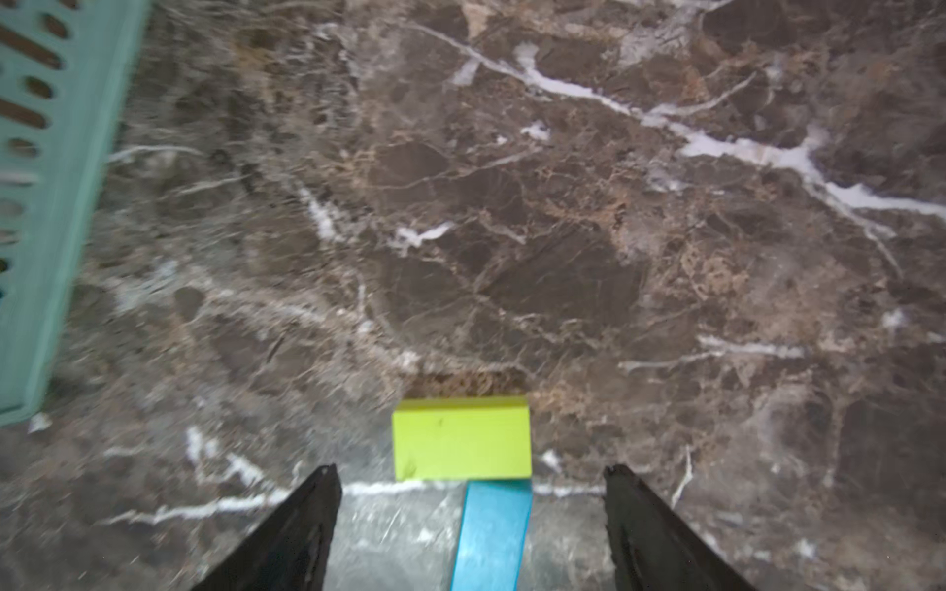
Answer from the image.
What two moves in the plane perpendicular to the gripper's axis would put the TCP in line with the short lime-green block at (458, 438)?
To center the short lime-green block at (458, 438) on the tool axis, the gripper moves 0.2in left and 1.2in down.
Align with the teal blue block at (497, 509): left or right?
To grasp the teal blue block at (497, 509), the jaws have to slide right.
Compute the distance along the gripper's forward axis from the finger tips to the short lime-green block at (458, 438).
For the fingertips to be even with the short lime-green block at (458, 438), the arm must advance 1.7in.
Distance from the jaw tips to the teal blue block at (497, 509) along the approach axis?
Along the gripper's pointing direction, the teal blue block at (497, 509) lies ahead of the fingertips by 1.1in.
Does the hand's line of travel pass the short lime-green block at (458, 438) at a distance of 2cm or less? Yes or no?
No.
